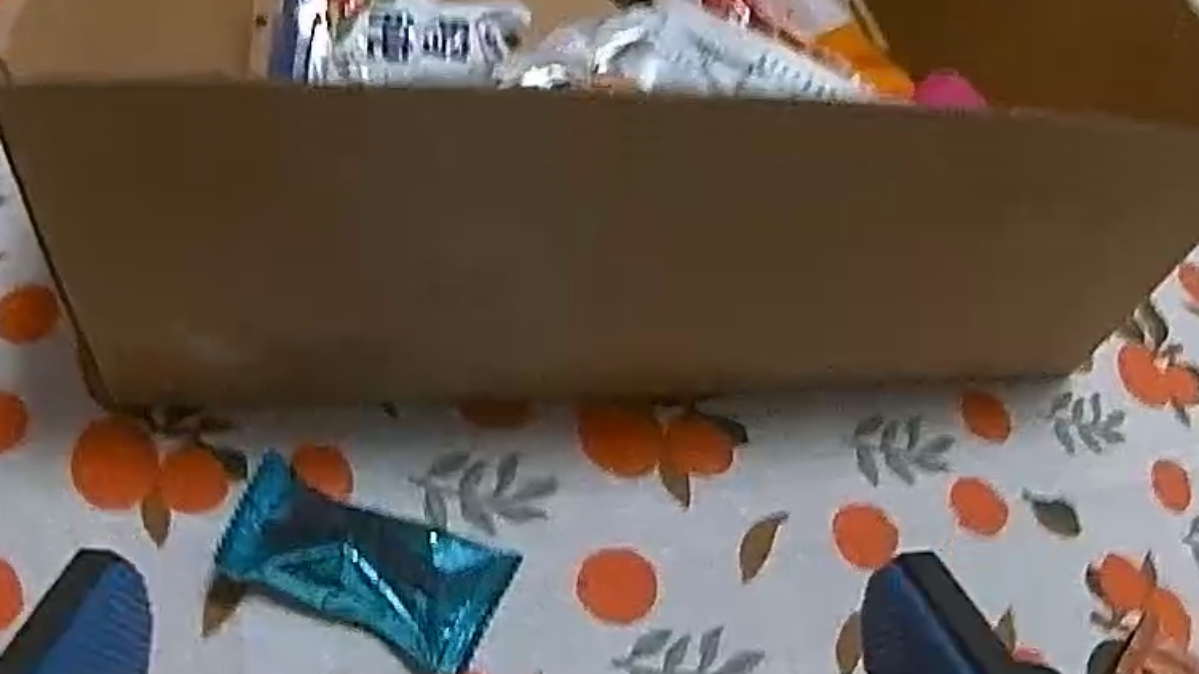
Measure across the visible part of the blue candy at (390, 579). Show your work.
Real size ≈ 6.6 cm
Edges: (236, 506), (489, 626)
Size in pixels = √((489 - 236)² + (626 - 506)²) = 280 px
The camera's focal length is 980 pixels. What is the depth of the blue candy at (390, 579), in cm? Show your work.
Depth = focal length × real size / size in pixels = 980 × 6.6 / 280 = 23.1 cm
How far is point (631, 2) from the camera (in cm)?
38.0
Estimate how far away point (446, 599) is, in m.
0.226
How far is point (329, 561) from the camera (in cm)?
21.9
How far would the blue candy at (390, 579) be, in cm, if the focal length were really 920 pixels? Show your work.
Depth = focal length × real size / size in pixels = 920 × 6.6 / 280 = 21.7 cm
